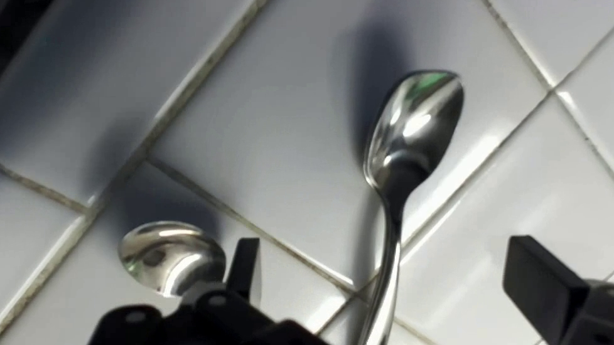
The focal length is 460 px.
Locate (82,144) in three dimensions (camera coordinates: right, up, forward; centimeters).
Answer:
(-6.8, 0.8, 13.9)

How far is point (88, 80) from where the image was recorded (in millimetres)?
133

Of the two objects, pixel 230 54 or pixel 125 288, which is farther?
pixel 125 288

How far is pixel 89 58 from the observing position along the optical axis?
0.13 meters

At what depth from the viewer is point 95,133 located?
139 mm

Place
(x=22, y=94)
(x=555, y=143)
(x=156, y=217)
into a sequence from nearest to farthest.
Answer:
(x=22, y=94) → (x=156, y=217) → (x=555, y=143)

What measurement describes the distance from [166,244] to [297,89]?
0.214 ft

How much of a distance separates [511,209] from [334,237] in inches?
3.23

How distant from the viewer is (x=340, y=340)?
0.20 meters

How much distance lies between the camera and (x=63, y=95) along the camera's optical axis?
133mm

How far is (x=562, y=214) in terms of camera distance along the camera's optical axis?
0.21 metres

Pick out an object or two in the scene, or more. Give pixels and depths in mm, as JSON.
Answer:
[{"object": "white tiled desk", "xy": [271, 130], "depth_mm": 155}]

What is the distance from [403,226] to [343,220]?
27mm

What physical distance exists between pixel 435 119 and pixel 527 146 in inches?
2.37

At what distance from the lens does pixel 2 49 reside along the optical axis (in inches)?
9.97

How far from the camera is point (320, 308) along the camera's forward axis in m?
0.19

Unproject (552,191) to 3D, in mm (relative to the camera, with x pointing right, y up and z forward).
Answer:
(108, -8, 204)

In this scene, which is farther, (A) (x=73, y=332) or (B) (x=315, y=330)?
(B) (x=315, y=330)
